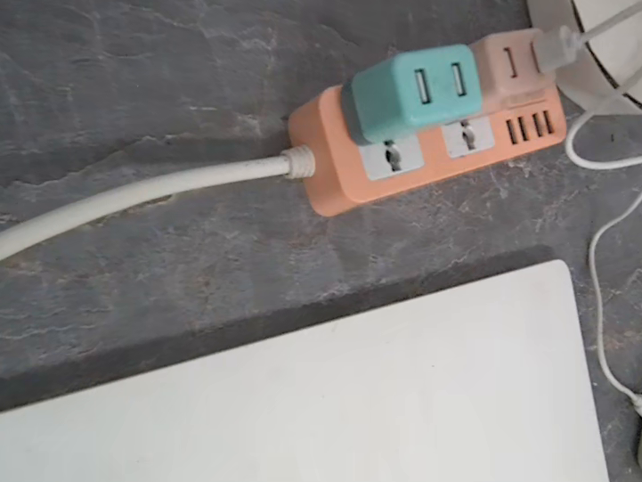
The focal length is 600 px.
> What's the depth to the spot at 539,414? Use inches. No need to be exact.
Maybe 12 in.
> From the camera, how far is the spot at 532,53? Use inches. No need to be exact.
About 10 in from the camera.
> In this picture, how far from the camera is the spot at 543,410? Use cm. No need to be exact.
Maybe 32 cm.
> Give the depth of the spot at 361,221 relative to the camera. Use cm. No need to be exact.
I'd estimate 29 cm.
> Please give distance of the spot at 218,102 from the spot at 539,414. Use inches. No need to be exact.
About 9 in, straight-line.
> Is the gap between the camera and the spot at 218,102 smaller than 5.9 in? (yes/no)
no
